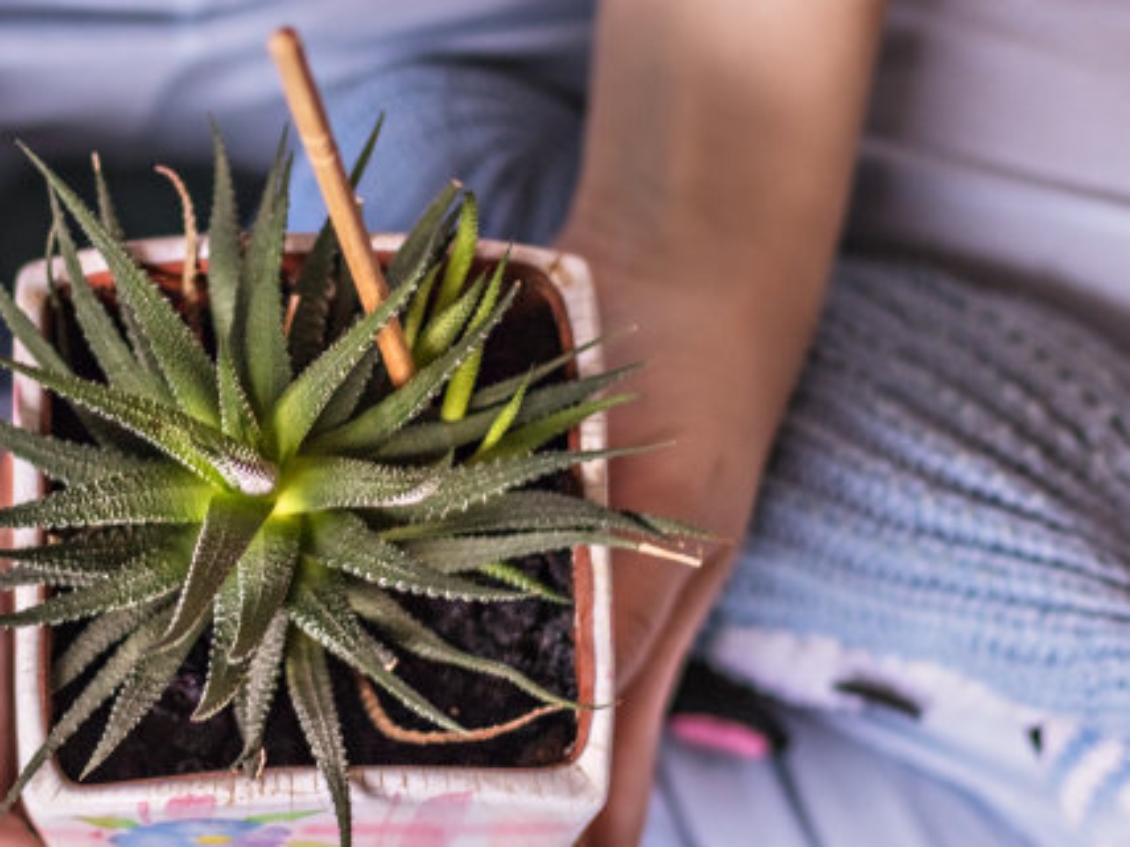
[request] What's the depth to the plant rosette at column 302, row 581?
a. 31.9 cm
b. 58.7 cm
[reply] a.
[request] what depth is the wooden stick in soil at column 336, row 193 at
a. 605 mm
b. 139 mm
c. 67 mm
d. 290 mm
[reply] d.
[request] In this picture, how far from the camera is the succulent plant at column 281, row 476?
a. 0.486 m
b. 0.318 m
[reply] b.
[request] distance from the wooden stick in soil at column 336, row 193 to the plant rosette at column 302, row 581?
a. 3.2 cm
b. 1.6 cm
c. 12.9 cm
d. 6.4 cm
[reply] d.
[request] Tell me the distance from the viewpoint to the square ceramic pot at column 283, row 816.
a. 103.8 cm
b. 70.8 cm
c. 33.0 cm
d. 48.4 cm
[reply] c.
